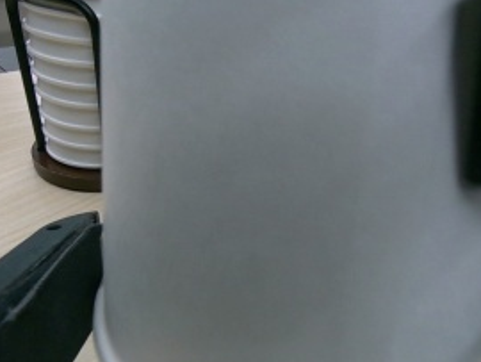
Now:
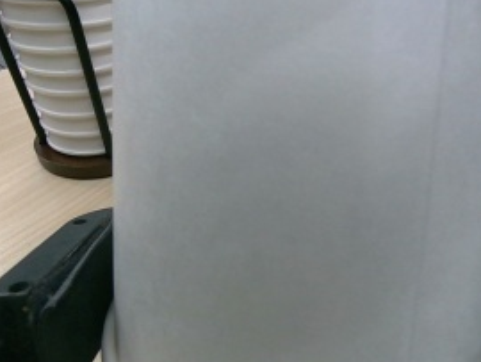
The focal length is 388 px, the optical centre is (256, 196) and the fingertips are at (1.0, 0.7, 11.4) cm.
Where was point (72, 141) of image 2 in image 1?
[72, 152]
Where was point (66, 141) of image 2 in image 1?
[67, 151]
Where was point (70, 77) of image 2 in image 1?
[82, 90]
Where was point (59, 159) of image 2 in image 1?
[56, 168]
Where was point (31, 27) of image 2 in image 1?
[52, 38]
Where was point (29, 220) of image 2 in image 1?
[17, 224]
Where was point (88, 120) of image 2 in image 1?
[92, 133]
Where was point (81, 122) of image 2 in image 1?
[85, 134]
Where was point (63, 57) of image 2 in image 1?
[79, 71]
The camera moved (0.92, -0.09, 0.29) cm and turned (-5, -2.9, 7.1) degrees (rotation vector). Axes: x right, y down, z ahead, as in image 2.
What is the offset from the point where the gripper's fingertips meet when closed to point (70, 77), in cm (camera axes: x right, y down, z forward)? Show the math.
Same point in image 1: (82, 90)
Lens distortion: small
With the camera's turn undone = (82, 90) rotated by (5, 2.9, -7.1) degrees = (87, 77)
Shift in x = 87 - 70 = 17 px
Pixels from centre = 87 - 256 = -169 px
Depth = (focal length · move right - pixels from centre · move ahead) / shift = (388 · 0.92 - (-169) · 0.29) / 17 = (356.96 - (-49.01)) / 17 = 405.97 / 17 = 23.9 cm
Right of the camera ≈ -11.6 cm
Down from the camera ≈ -7.4 cm
From the fingertips = (right, down, depth) - fingertips = (-11.6, -7.4, 23.9) - (1.0, 0.7, 11.4) = (-12.6, -8.1, 12.5) cm
Would the fingertips close on that exact spot? no
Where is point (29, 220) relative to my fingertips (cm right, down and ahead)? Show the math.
Same point in image 1: (17, 224)
Lens distortion: small
With the camera's turn undone = (17, 224) rotated by (5, 2.9, -7.1) degrees = (47, 217)
Shift in x = 47 - 29 = 18 px
Pixels from centre = 47 - 256 = -209 px
Depth = (focal length · move right - pixels from centre · move ahead) / shift = (388 · 0.92 - (-209) · 0.29) / 18 = (356.96 - (-60.61)) / 18 = 417.57 / 18 = 23.2 cm
Right of the camera = (x - centre x) · depth / focal length = (29 - 256) · 23.2 / 388 = -13.6 cm
Down from the camera = (y - centre y) · depth / focal length = (220 - 196) · 23.2 / 388 = 1.4 cm
From the fingertips = (right, down, depth) - fingertips = (-13.6, 1.4, 23.2) - (1.0, 0.7, 11.4) = (-14.6, 0.7, 11.8) cm
Would the fingertips close on that exact spot? no
